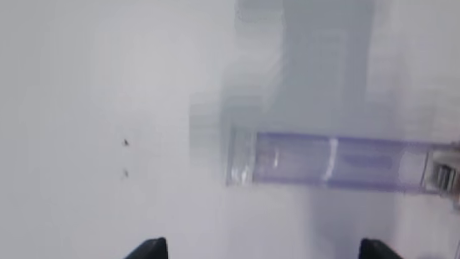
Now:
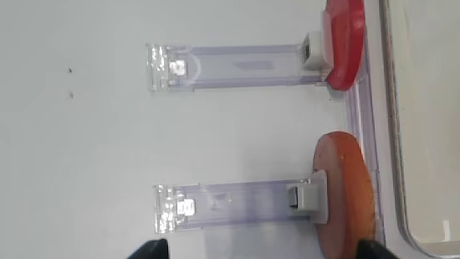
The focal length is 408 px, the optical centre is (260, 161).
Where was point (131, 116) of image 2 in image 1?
[202, 205]
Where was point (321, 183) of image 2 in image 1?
out of view
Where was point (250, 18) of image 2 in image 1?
[376, 98]
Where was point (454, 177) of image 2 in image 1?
out of view
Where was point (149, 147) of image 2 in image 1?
[218, 242]
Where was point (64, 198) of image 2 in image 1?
out of view
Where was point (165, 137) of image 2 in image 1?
[238, 234]
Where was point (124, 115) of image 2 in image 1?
[193, 203]
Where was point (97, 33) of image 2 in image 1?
[168, 96]
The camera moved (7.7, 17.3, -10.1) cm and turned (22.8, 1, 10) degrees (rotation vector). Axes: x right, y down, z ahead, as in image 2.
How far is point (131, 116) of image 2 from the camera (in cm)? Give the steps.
In image 1: (202, 205)
Lens distortion: small
Corrected for the turn = (202, 205) rotated by (-22.8, -1, -10) degrees = (211, 399)
Disparity in y = 399 - 116 = 283 px
Pixels from centre = 399 - 161 = 238 px
Depth = (focal length · move down - pixels from centre · move ahead) / disparity = (408 · 17.3 - 238 · (-10.1)) / 283 = (7058.4 - (-2403.8)) / 283 = 9462.2 / 283 = 33.4 cm
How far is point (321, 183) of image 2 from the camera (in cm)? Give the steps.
In image 1: out of view, so can't triangulate
Estimated depth ≈ 29.4 cm
